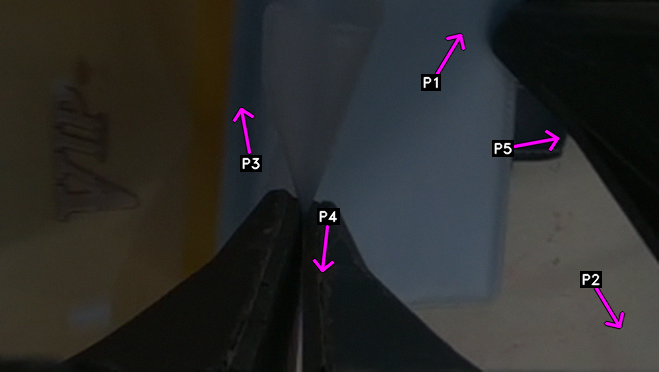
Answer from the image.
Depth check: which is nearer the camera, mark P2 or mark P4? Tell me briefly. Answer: That would be mark P4.
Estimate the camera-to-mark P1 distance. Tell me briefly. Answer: Mark P1 sits about 18.3 cm away.
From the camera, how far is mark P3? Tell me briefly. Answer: It's about 17.1 cm away.
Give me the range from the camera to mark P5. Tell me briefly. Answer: It's 22.4 cm away.
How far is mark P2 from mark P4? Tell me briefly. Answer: Somewhere around 21.8 cm.
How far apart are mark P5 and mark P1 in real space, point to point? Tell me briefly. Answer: It's about 5.6 cm.
